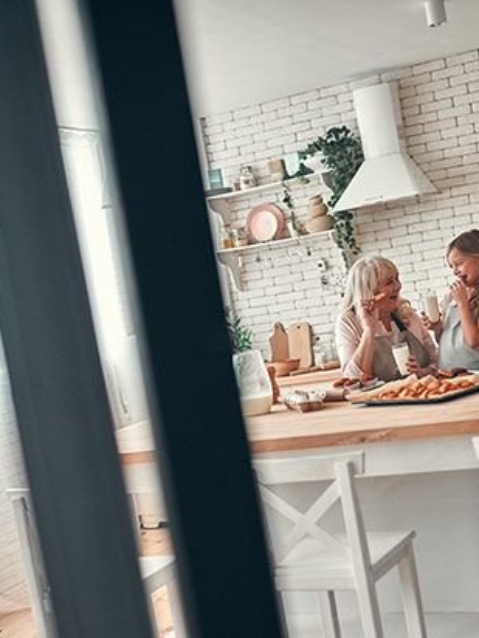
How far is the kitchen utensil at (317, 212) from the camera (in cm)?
583.2
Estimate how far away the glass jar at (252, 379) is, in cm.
259.4
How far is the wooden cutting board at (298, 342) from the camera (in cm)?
584.8
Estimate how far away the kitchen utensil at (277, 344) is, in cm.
593.0
